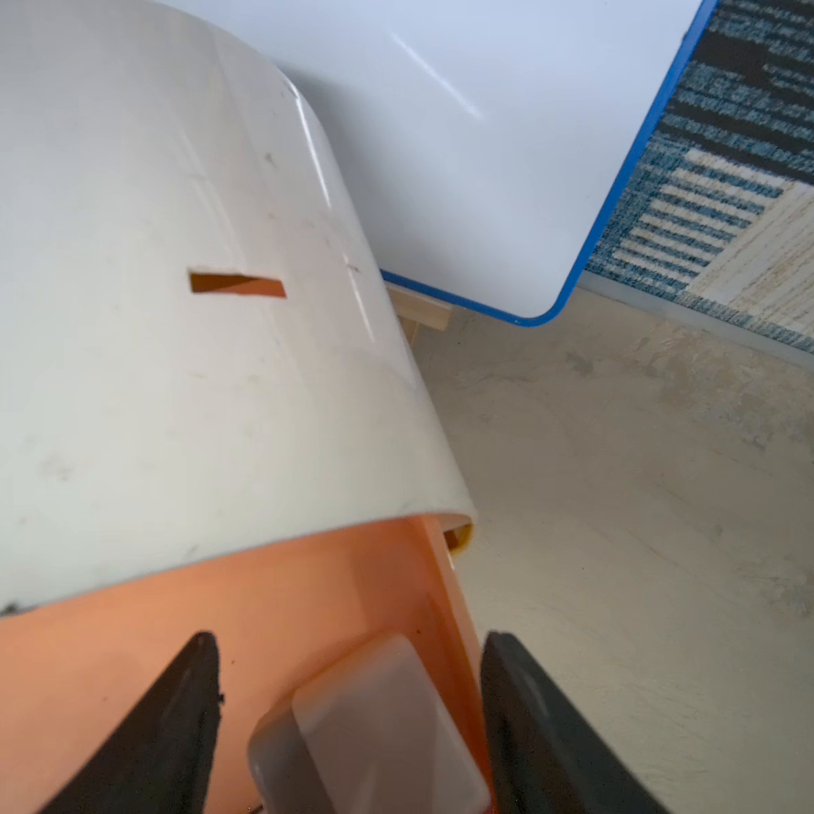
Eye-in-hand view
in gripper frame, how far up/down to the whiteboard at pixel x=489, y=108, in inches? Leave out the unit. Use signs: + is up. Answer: 4.3
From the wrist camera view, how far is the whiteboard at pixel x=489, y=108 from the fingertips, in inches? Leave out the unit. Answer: 9.8
